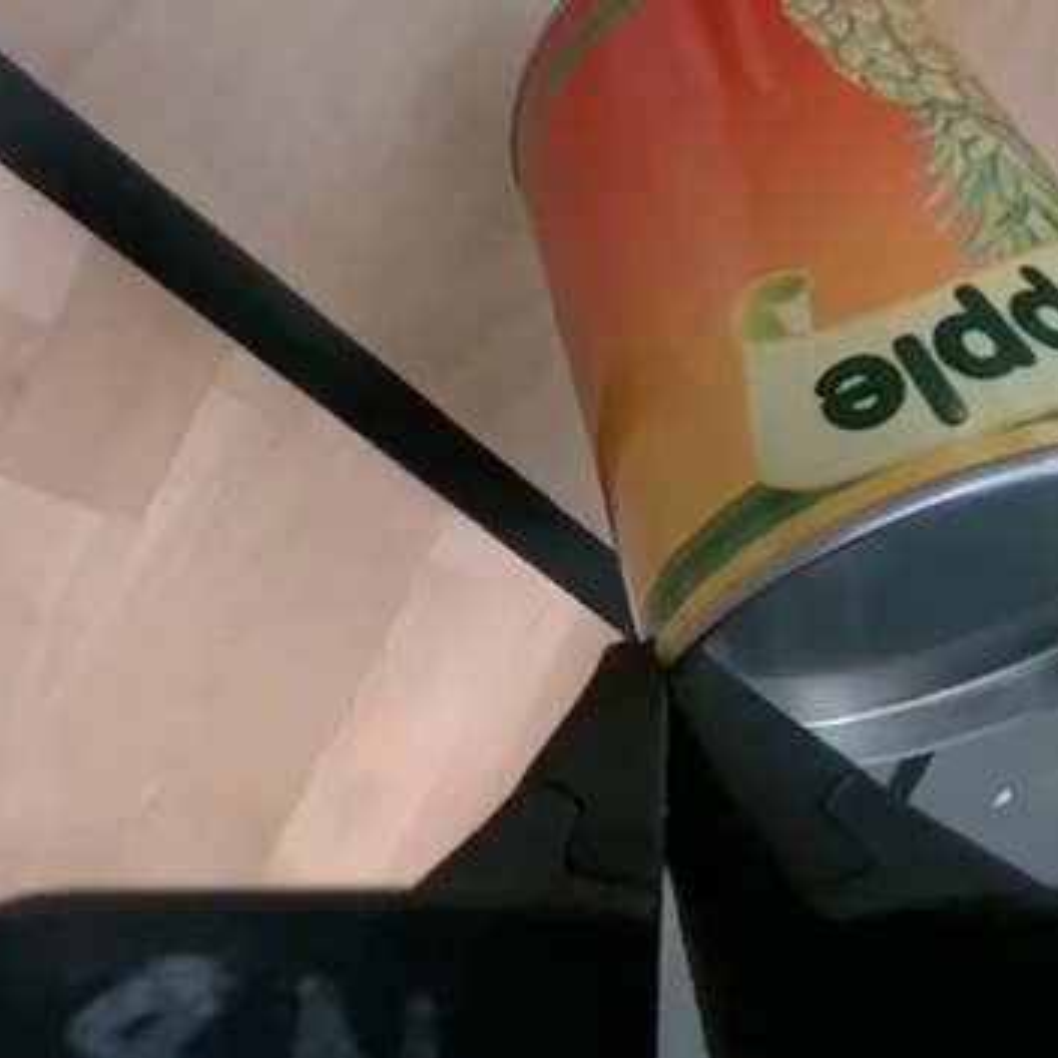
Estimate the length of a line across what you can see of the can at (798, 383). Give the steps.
Actual size ≈ 6.2 cm
Opposite edges: (613, 527), (1055, 186)
Size in the image = √((1055 - 613)² + (527 - 186)²) = 558 px
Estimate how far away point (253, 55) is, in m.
0.287
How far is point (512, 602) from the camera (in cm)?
37.6
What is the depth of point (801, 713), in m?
0.140
